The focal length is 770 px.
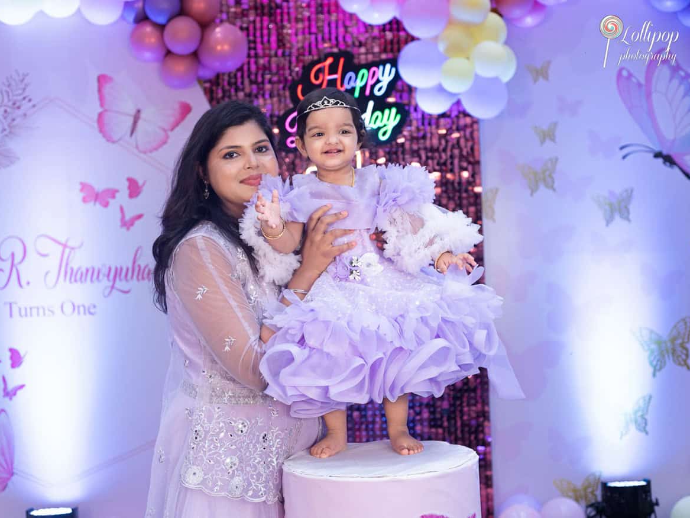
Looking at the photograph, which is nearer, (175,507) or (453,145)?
(175,507)

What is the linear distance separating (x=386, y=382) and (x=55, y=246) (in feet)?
9.19

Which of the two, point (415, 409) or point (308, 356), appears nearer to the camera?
point (308, 356)

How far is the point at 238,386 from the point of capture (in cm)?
208

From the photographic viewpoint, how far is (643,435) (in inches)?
163

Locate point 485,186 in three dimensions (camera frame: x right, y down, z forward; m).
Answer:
(0.77, -0.40, 4.22)

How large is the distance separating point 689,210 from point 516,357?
1229mm

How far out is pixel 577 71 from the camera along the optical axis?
13.8 ft

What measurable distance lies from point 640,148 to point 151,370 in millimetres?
2914

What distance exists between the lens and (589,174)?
4.17m

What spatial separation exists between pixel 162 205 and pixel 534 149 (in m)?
2.04

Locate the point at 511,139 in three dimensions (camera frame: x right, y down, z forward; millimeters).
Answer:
(914, -655, 4213)

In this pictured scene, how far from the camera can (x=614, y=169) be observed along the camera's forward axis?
4.17 metres

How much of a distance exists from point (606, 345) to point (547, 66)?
5.09 feet

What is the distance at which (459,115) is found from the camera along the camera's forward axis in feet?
13.8

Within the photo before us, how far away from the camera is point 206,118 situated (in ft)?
7.62

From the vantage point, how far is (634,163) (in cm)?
417

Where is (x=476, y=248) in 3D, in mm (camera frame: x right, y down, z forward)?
(712, -58, 4167)

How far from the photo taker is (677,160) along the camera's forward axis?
13.7ft

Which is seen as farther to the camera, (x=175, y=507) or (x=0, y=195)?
(x=0, y=195)

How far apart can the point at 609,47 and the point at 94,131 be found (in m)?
2.83
